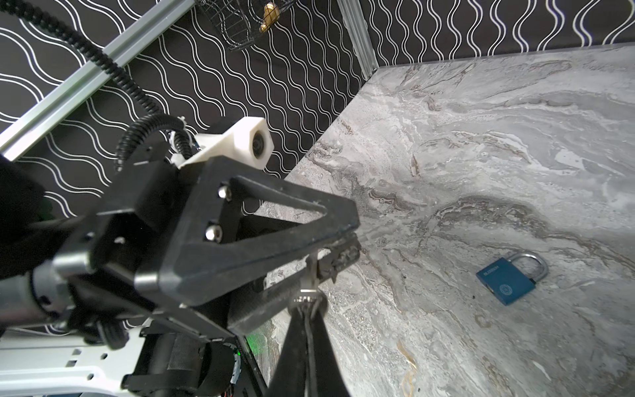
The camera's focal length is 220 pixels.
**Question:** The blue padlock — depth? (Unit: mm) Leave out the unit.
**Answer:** 243

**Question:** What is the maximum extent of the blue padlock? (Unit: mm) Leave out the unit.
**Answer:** 66

